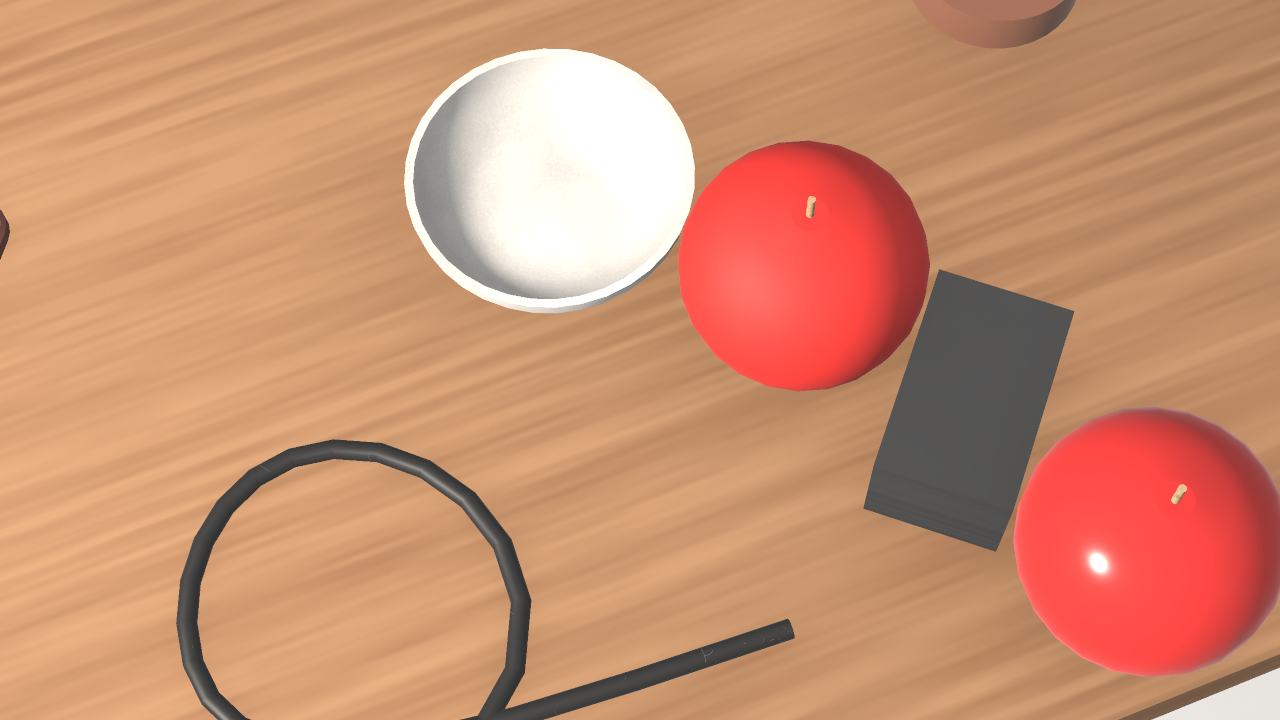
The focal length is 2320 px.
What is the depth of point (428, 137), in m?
0.789
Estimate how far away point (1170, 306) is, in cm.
79.1
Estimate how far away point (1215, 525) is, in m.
0.682
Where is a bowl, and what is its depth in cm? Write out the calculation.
Location: (549, 180)
Edge pixels: (423, 243), (677, 116)
Size in pixels = sqrt((677 - 423)**2 + (243 - 116)**2) = 284 px
Actual size ~ 9.7 cm
Distance = focal length * actual size / size in pixels = 2320 * 9.7 / 284 = 79.2 cm
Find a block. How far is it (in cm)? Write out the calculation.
Location: (968, 410)
Edge pixels: (930, 530), (1004, 290)
Size in pixels = sqrt((1004 - 930)**2 + (530 - 290)**2) = 251 px
Actual size ~ 8.1 cm
Distance = focal length * actual size / size in pixels = 2320 * 8.1 / 251 = 74.9 cm
